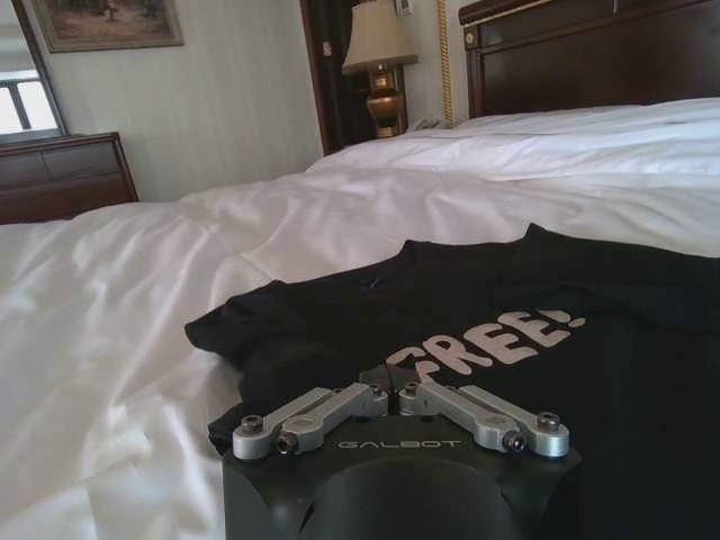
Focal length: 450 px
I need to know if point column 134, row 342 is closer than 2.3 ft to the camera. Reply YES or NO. YES.
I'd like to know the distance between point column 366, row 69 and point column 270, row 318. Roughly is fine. 8 ft.
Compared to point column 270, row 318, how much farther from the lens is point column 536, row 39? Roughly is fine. 5 ft.
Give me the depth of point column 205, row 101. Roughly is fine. 11 ft.
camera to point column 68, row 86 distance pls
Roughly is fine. 9 ft.
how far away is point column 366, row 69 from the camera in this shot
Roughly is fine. 8 ft.
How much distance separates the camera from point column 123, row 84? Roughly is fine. 10 ft.
